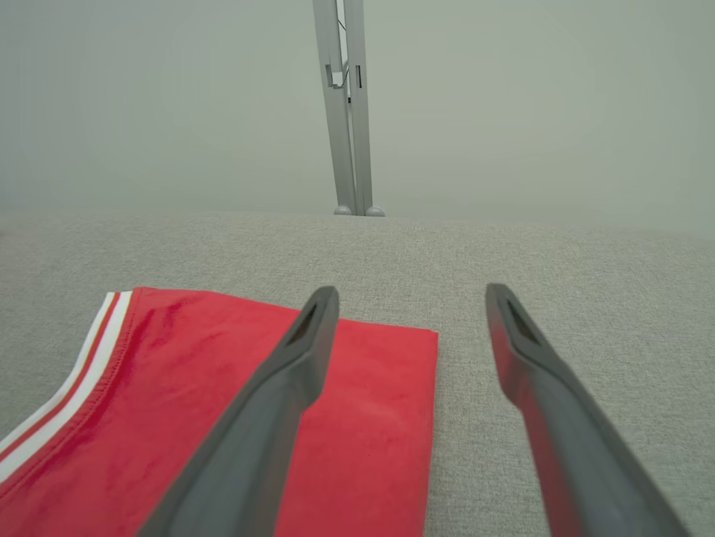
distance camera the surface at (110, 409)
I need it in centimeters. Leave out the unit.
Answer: 21.0
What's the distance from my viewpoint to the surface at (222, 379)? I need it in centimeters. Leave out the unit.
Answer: 21.4
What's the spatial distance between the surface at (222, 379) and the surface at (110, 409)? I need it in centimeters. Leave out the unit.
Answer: 6.0
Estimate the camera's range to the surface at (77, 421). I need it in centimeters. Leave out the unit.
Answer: 20.0
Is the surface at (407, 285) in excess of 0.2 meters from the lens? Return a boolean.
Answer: true
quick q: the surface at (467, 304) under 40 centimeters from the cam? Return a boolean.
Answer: true
